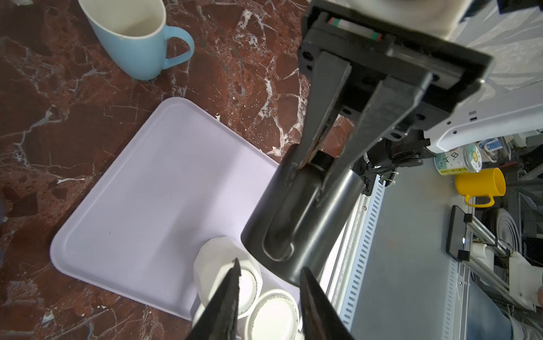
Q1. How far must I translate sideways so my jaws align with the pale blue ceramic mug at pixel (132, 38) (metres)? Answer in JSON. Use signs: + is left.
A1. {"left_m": 0.156}

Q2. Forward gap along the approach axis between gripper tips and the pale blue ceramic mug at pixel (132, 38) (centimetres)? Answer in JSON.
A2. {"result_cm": 19.2}

